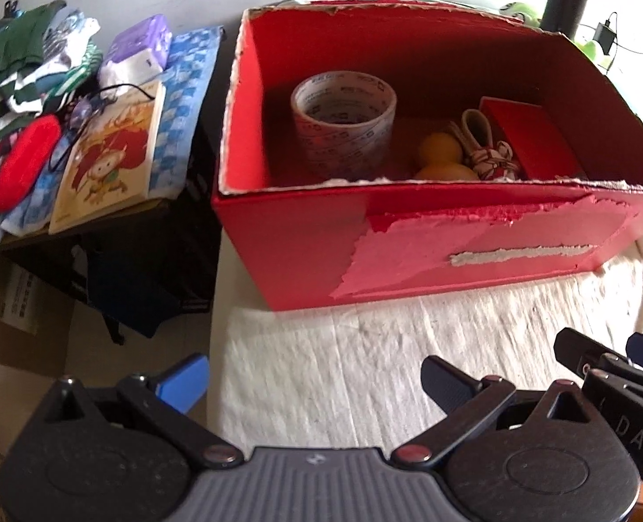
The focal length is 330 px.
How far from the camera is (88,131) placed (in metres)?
0.339

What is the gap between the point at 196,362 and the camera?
116mm

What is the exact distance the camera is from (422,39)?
0.725ft

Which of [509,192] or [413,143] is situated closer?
[509,192]

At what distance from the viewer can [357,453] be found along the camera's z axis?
0.191ft

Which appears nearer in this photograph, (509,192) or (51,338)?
(509,192)

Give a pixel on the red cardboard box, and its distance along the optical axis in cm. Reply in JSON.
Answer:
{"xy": [419, 249], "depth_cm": 15.6}

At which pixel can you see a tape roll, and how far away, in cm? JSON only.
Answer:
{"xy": [343, 117], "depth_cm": 29.6}

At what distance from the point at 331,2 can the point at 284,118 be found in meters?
0.126

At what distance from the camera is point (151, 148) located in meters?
0.318

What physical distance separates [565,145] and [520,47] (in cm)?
10.3

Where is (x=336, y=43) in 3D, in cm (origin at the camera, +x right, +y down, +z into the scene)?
(1.3, -17.7, 22.5)

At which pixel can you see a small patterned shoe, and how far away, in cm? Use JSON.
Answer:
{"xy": [488, 150], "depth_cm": 22.2}

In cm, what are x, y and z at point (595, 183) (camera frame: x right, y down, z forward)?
(12.9, -3.9, 11.2)

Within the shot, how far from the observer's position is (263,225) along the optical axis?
0.126 m

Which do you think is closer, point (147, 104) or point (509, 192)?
point (509, 192)

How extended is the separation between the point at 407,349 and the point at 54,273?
0.898 meters

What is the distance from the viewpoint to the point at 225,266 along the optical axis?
0.243 m

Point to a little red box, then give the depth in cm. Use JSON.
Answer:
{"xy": [534, 137], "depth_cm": 23.8}

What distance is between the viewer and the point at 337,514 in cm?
4.2

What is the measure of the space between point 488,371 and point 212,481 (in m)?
0.209

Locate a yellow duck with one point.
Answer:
(441, 159)
